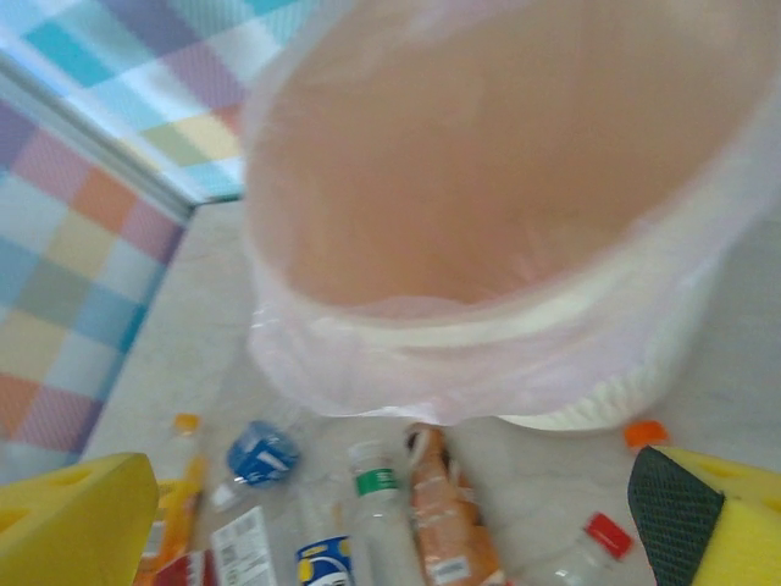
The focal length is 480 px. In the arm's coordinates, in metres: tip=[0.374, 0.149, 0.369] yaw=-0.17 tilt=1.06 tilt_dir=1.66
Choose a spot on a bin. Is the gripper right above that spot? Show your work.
Bin: at (513, 244)
Where the gripper would land: (580, 553)
Gap right in the picture ≈ -0.009 m
Gap up in the picture ≈ 0.275 m
Picture right, in the arm's axes = (cos(yaw), sin(yaw)) = (cos(-0.17), sin(-0.17)) = (0.986, -0.169)
Picture up, in the arm's axes = (-sin(yaw), cos(yaw)) = (0.169, 0.986)
Move = gap right · picture right + gap up · picture up = -0.009 · (0.986, -0.169) + 0.275 · (0.169, 0.986) = (0.038, 0.273) m
Target = tip + move = (0.374, 0.149) + (0.038, 0.273) = (0.412, 0.422) m
Length of the move = √(0.038² + 0.273²) = 0.276 m
Lined up (within 0.02 m)? 0.276 ≥ 0.02, so no
